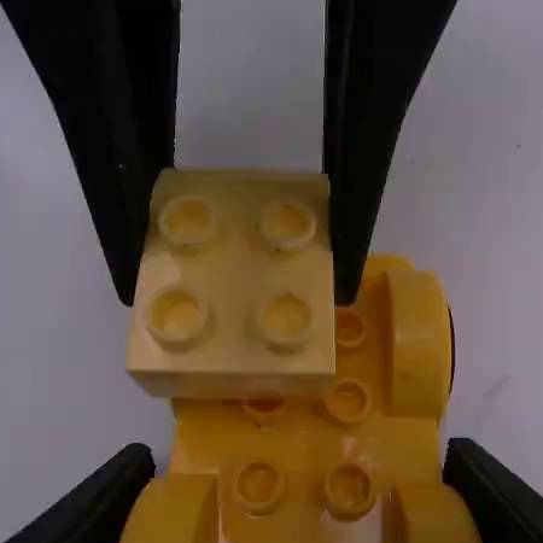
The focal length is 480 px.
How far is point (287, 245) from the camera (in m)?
0.078
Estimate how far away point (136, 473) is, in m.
0.082
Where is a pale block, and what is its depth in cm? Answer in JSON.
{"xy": [234, 282], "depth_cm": 7.7}
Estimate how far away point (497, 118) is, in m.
0.175
